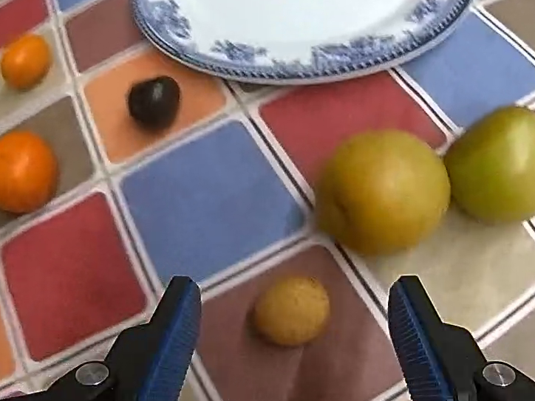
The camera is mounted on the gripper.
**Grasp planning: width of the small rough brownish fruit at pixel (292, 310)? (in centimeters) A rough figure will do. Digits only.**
3

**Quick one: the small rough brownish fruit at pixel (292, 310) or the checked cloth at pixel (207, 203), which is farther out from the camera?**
checked cloth

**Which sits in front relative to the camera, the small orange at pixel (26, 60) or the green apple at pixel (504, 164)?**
green apple

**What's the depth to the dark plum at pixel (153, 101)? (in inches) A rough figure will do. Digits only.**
8

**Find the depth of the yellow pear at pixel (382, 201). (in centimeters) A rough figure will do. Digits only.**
15

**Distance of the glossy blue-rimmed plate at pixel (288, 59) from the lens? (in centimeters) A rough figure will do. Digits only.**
22

